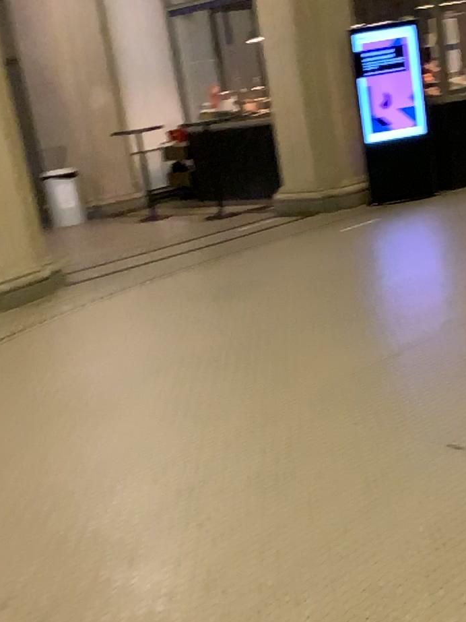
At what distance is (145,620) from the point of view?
3160 millimetres

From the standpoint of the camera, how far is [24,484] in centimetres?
451

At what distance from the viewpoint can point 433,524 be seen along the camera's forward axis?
135 inches

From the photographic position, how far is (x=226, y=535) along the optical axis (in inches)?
144

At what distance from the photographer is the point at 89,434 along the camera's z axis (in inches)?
197
